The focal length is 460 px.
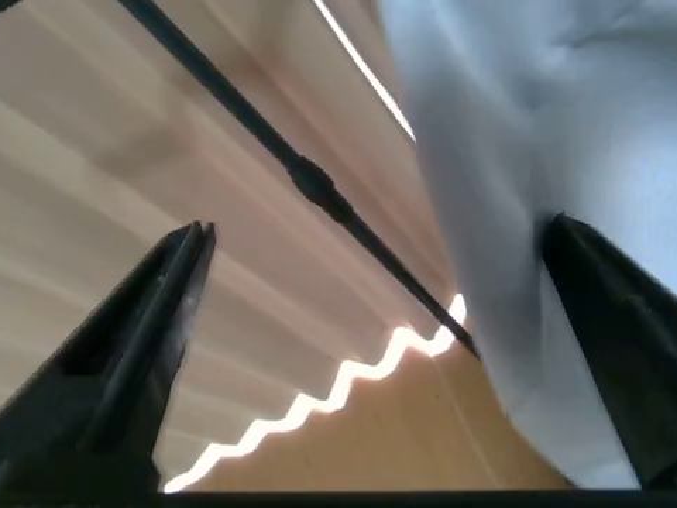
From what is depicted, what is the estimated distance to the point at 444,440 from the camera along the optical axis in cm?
110.9

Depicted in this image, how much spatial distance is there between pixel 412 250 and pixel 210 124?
53.2 cm

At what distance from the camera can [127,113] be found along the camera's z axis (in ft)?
2.132

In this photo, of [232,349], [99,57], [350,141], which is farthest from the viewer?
[232,349]

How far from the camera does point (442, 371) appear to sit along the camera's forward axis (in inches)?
46.98

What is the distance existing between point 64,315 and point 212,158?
0.433 m

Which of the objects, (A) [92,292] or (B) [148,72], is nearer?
(B) [148,72]

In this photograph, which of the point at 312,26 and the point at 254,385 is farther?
the point at 254,385

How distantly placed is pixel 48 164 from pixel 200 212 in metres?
0.229

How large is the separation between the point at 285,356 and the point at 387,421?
0.328m

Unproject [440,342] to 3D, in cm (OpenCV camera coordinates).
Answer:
(26.8, 23.6, 122.9)

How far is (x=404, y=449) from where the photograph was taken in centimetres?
115.8

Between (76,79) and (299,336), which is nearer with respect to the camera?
(76,79)

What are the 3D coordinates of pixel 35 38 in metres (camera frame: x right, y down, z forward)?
(-0.368, -0.261, 0.555)

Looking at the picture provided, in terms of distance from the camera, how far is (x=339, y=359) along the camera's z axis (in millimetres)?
1224

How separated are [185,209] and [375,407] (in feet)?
2.548

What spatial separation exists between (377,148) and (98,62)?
43.2cm

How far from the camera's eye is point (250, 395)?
1.230m

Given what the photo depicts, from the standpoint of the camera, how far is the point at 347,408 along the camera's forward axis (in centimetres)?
129.8

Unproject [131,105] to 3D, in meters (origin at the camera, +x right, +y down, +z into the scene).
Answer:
(-0.292, -0.209, 0.645)

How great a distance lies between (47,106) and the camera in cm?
60.3

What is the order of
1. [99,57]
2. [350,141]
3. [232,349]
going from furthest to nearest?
1. [232,349]
2. [350,141]
3. [99,57]

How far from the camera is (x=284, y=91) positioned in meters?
0.711
